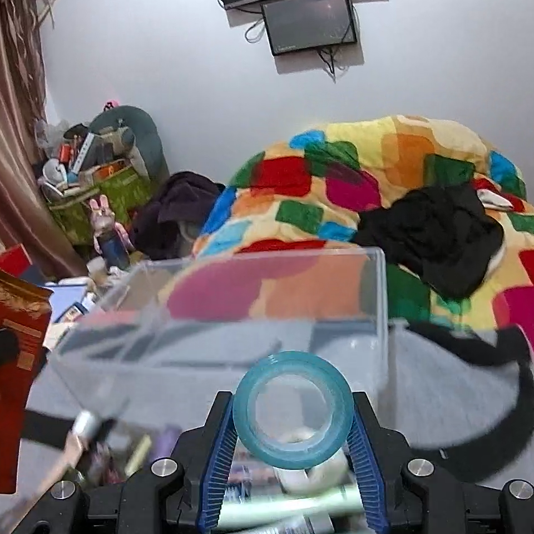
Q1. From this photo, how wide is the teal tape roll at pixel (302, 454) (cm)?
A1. 4 cm.

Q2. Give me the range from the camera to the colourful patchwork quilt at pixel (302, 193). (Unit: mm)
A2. 769 mm.

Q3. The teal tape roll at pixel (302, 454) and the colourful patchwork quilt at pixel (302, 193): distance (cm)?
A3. 75 cm.

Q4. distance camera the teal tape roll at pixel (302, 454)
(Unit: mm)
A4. 99 mm.

